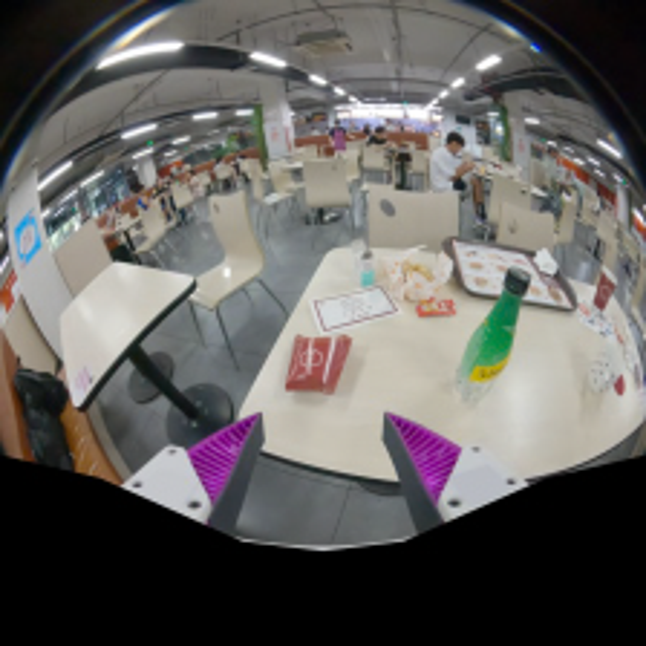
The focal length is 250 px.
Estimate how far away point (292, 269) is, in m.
2.21
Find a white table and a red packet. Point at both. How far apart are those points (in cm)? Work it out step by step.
White table: pixel (376, 405), depth ≈ 35.2 cm
Red packet: pixel (318, 361), depth ≈ 37.9 cm
Offset in the image plane ≈ 10.5 cm
Depth offset = 37.9 - 35.2 = 2.7 cm
Distance = √(offset in the image plane² + depth offset²) = √(10.5² + 2.7²) = 10.8 cm
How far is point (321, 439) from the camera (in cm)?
32.3
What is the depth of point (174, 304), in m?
0.66
